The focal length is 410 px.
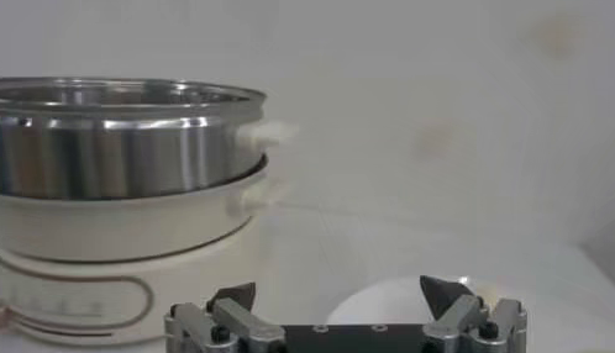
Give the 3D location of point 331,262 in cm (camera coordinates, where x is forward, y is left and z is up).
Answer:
(56.1, -3.3, -11.9)

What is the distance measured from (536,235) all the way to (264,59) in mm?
550

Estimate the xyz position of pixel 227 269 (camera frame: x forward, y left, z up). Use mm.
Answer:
(413, 80, -94)

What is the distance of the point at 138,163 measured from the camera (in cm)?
32.9

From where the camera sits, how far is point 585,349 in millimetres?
383

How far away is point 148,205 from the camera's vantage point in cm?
33.8

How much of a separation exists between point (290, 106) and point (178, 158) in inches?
15.58

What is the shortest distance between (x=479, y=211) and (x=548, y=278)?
0.164 metres

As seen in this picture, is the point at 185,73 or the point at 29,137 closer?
the point at 29,137

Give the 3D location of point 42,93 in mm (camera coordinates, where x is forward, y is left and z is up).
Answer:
(503, 317, 99)

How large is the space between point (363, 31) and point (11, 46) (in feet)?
2.272

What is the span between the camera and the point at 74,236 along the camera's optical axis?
1.095 ft

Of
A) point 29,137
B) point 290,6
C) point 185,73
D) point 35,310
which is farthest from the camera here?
point 185,73

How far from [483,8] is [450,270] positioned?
38.9 cm

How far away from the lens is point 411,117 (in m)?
0.672

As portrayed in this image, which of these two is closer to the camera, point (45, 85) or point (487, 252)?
point (45, 85)

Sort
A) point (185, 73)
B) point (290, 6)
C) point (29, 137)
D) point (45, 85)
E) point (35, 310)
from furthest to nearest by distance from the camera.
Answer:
point (185, 73) → point (290, 6) → point (45, 85) → point (35, 310) → point (29, 137)

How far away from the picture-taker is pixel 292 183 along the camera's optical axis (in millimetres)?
755

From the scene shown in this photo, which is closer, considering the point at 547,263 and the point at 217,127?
the point at 217,127

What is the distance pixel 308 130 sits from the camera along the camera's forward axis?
0.721 metres

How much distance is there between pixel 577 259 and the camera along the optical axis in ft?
2.011

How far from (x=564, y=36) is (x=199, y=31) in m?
0.582

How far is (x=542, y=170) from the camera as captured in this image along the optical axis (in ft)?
2.115
